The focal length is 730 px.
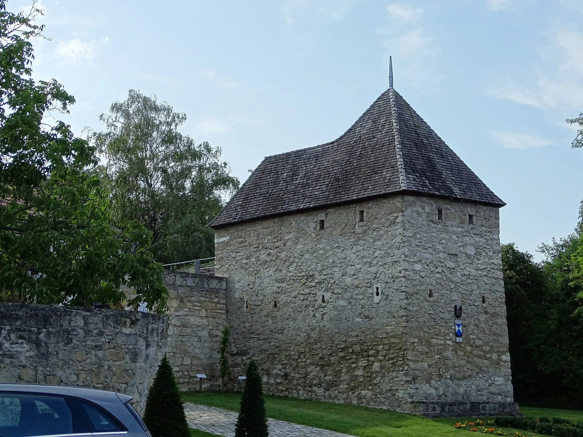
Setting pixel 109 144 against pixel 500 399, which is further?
pixel 109 144

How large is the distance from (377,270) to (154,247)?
20959 mm

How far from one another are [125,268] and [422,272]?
9.18m

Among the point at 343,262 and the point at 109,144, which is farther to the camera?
the point at 109,144

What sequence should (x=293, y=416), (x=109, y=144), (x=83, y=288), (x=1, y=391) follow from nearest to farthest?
1. (x=1, y=391)
2. (x=83, y=288)
3. (x=293, y=416)
4. (x=109, y=144)

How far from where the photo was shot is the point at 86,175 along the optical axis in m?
12.9

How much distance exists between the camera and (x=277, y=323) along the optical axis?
69.8 feet

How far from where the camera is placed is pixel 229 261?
22.9 metres

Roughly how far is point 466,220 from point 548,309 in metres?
7.34

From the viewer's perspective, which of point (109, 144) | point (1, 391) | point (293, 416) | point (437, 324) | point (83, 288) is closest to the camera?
point (1, 391)

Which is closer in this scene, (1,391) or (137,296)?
(1,391)

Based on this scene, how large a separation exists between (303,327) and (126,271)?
9.41 m

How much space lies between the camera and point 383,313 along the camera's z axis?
18781 millimetres

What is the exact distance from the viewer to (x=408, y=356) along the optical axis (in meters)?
18.0

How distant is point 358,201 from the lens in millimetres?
19734

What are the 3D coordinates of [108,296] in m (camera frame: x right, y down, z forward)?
(-3.00, 1.27, 12.04)

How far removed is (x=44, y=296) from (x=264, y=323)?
1105cm

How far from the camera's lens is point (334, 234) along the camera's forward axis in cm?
2020

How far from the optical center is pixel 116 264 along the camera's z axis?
1180 cm

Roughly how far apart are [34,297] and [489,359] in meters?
12.1

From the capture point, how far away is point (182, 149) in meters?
38.1

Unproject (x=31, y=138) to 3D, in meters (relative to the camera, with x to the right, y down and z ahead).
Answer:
(-4.17, -1.29, 11.79)

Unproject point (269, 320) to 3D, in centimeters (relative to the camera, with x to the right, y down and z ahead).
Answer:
(-64, 298, 2147)
